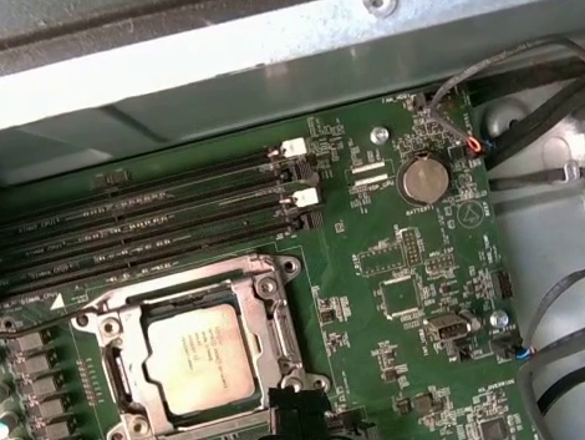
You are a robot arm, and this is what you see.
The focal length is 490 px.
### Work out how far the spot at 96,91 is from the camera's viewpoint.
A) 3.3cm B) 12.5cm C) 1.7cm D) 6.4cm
D)

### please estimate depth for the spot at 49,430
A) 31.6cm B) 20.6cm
B)

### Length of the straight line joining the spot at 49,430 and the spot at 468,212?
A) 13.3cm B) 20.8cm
B)

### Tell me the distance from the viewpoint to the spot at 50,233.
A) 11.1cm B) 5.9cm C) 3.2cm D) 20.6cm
D)

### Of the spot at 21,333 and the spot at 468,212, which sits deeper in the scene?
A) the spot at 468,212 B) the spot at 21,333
A)

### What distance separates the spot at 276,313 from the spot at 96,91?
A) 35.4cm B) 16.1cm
B)

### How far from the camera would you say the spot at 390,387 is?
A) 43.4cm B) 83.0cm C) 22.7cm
C)

